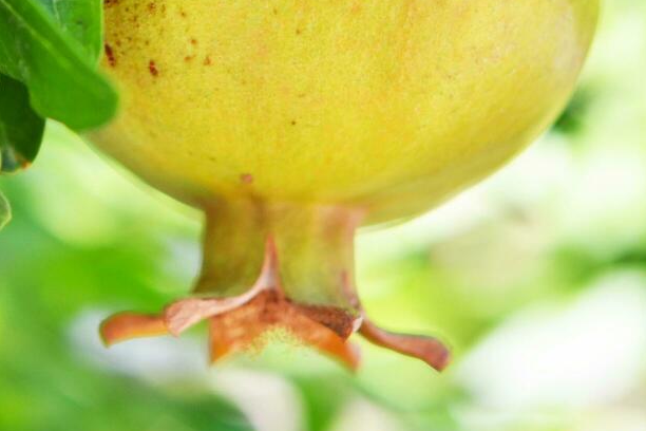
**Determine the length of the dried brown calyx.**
It measures roughly 2.0 inches.

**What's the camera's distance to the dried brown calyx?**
It's about 13.5 inches away.

